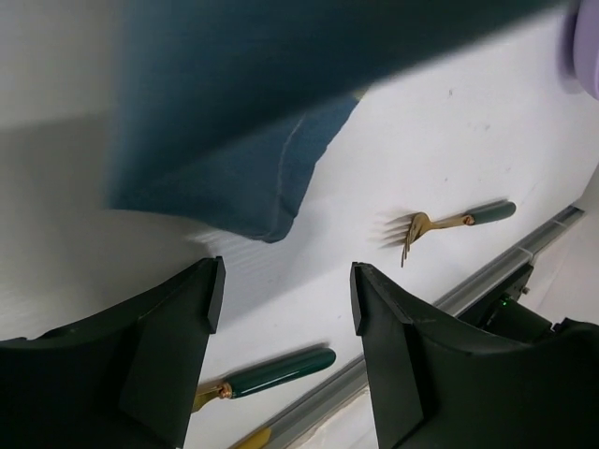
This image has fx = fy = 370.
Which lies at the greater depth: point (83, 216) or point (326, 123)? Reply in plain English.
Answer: Point (326, 123) sits farther back.
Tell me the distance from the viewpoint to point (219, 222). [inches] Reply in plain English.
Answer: The camera is 5.5 inches from point (219, 222).
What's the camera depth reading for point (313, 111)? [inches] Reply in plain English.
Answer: Its depth is about 5.7 inches.
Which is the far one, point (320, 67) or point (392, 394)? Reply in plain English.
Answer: Point (320, 67) is the more distant one.
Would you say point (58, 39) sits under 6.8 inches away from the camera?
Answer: Yes
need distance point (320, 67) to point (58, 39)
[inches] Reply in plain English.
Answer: Looks like 3.3 inches.
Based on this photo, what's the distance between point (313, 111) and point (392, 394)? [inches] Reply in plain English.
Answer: Roughly 4.1 inches in a straight line.
